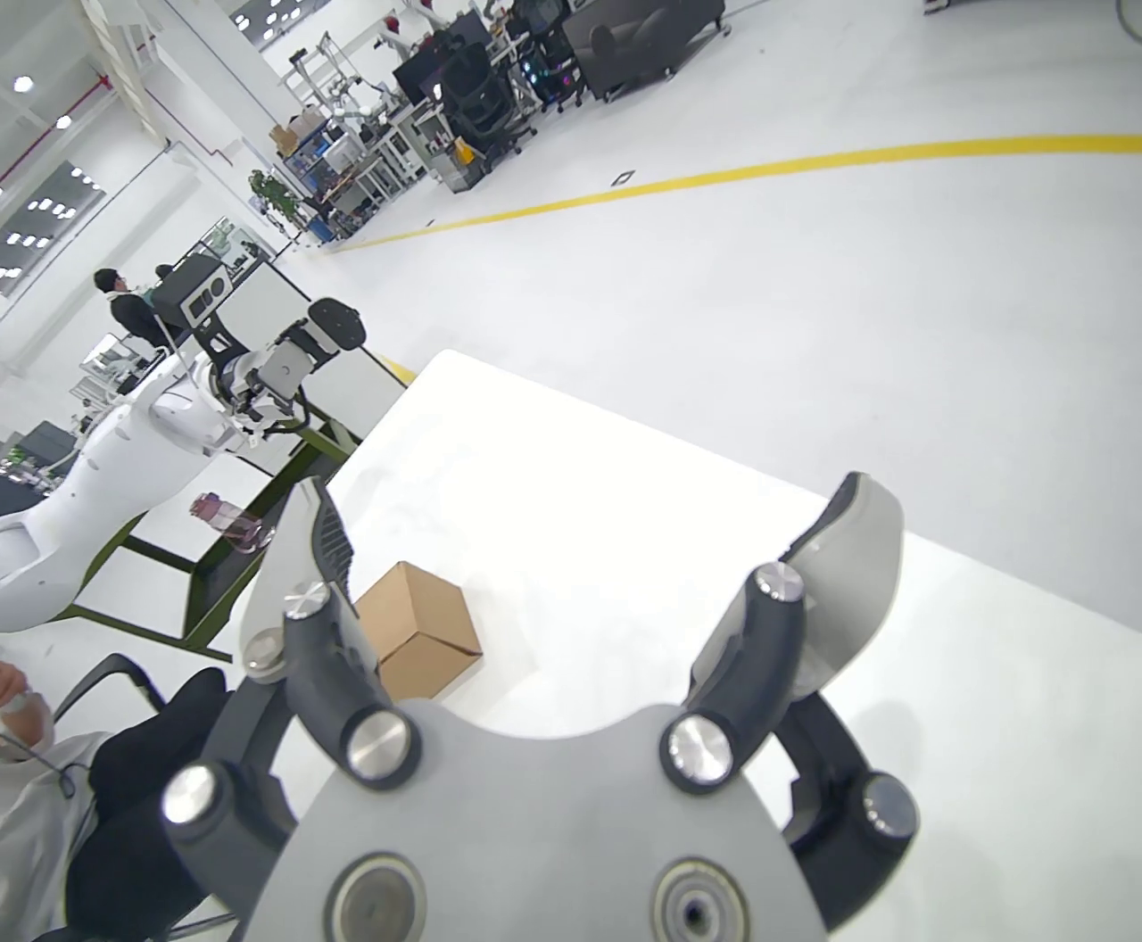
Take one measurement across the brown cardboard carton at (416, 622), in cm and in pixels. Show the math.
True span ≈ 12.1 cm
Endpoints: (394, 565), (442, 689)
Span in pixels = √((442 − 394)² + (689 − 565)²) = 133 px
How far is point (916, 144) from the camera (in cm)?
130.6
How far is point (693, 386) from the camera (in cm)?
124.1
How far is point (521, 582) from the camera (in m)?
0.40
